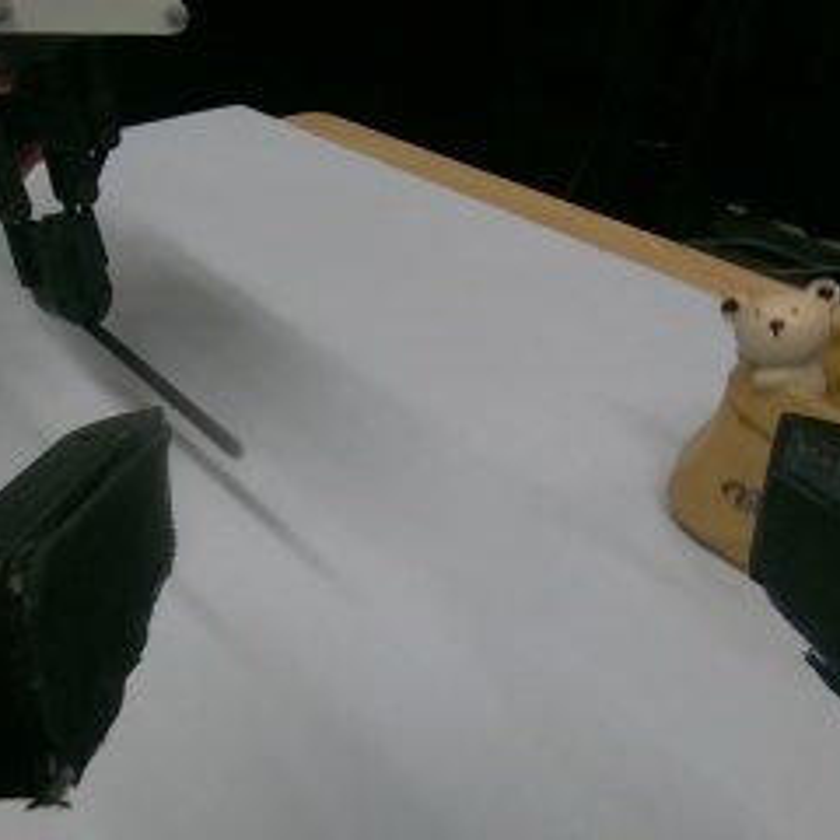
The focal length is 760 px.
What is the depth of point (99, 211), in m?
0.508
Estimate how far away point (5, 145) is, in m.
0.254
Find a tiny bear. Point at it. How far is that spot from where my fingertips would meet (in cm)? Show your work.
Where the fingertips would meet: pixel (447, 463), depth ≈ 11.2 cm
Tiny bear: pixel (782, 320), depth ≈ 23.7 cm
Forward = object depth − fingertip depth = 23.7 − 11.2 = 12.5 cm
Right of the fingertips ≈ 11.5 cm
Down from the fingertips ≈ -3.7 cm
Straight-line distance = √(forward² + right² + down²) = √(12.5² + 11.5² + (-3.7)²) = 17.4 cm
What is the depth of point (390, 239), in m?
0.497
